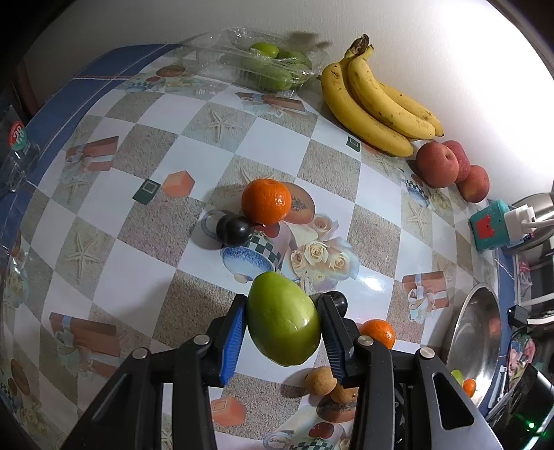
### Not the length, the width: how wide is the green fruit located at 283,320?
approx. 3.5 centimetres

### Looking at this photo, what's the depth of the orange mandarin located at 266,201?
approx. 15.6 centimetres

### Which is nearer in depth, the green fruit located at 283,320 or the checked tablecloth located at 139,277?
the green fruit

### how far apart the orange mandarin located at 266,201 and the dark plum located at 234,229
approx. 3.1 centimetres

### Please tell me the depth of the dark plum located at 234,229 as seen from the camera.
approx. 15.3 centimetres

